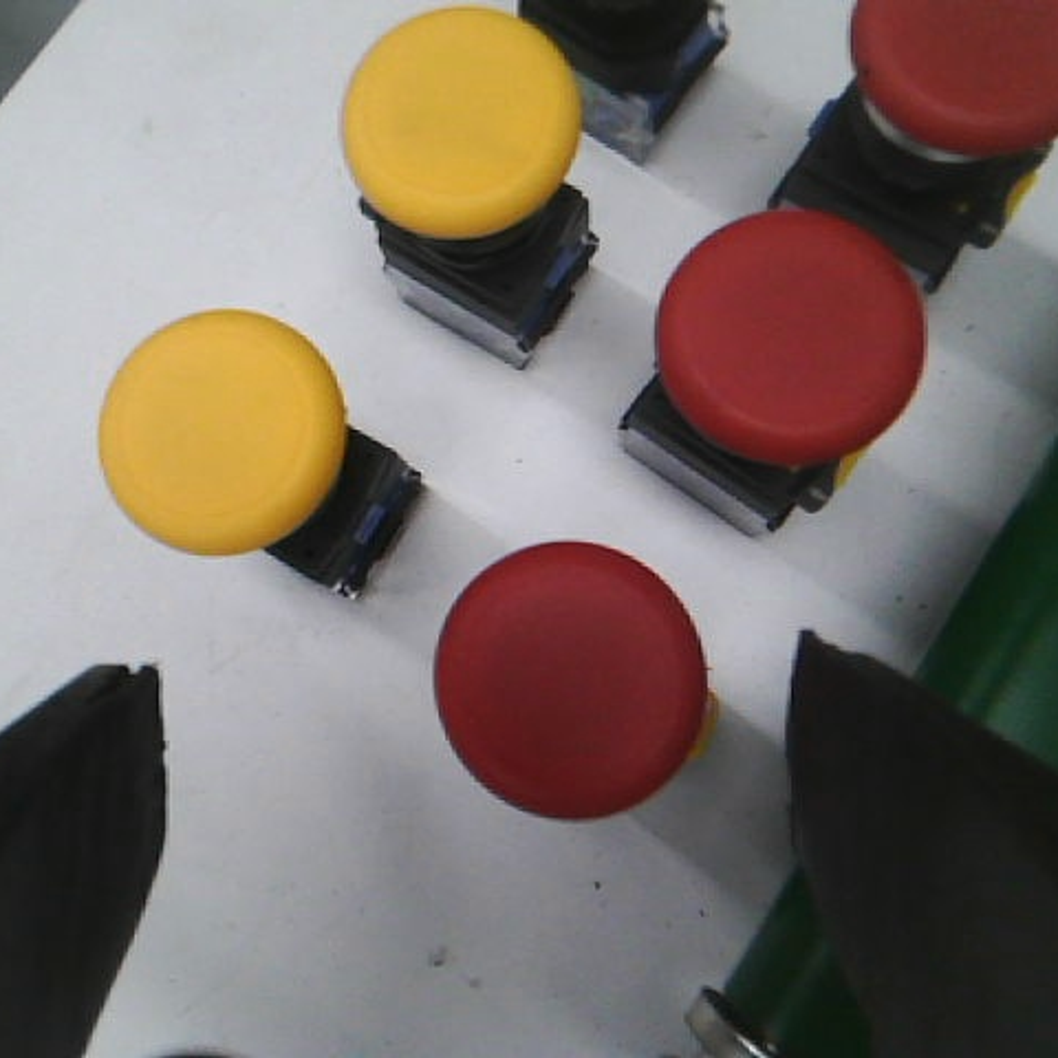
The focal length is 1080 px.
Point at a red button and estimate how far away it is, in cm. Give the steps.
Pixel: (569, 660)
Edge pixels: (570, 543), (570, 816)
Size in the image = 816 - 543 = 273 px
Physical size ~ 3.7 cm
Depth = focal length * physical size / size in the image = 1080 * 3.7 / 273 = 14.6 cm
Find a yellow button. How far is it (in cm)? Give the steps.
Pixel: (461, 111)
Edge pixels: (344, 123), (578, 123)
Size in the image = 578 - 344 = 234 px
Physical size ~ 3.6 cm
Depth = focal length * physical size / size in the image = 1080 * 3.6 / 234 = 16.6 cm
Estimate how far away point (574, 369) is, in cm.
23.5
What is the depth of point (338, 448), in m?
0.162
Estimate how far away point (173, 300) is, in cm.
24.8
